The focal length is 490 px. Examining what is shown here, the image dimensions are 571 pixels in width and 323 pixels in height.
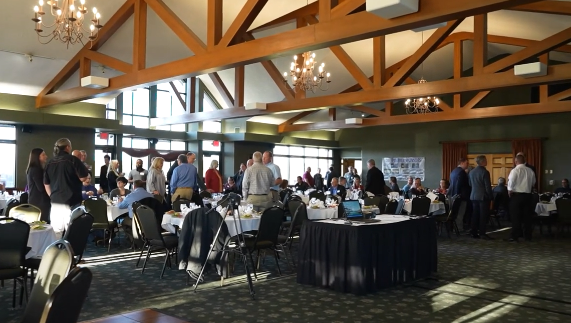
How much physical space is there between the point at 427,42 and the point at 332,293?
5.95 m

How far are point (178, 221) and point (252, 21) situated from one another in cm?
297

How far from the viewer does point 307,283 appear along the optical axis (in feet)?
17.8

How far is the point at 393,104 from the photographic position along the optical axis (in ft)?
59.0

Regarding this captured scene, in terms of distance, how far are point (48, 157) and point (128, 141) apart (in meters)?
3.09

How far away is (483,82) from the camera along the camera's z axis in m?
8.49

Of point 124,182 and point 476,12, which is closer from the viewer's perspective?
point 476,12

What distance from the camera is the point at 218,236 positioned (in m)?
5.19

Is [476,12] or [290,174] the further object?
[290,174]

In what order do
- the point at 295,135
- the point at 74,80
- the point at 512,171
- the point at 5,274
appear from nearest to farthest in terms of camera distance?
the point at 5,274
the point at 512,171
the point at 74,80
the point at 295,135

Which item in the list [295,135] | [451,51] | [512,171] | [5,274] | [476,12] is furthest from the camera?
[295,135]

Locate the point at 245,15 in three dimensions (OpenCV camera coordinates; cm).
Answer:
(-55, -200, 679)

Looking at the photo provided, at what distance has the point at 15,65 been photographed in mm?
10570

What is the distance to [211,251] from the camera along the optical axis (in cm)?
512

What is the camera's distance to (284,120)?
58.5 feet

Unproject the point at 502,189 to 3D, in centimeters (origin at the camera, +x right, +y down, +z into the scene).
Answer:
(538, 69, 1221)

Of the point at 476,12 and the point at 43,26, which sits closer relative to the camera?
the point at 476,12

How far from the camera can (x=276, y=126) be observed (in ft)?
58.6

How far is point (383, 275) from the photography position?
517 centimetres

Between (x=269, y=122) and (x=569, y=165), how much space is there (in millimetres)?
9549

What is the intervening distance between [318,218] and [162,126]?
31.3 feet

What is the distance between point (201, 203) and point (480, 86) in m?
5.17

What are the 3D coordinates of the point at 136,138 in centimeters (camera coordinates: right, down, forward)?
(-463, -71, 1533)
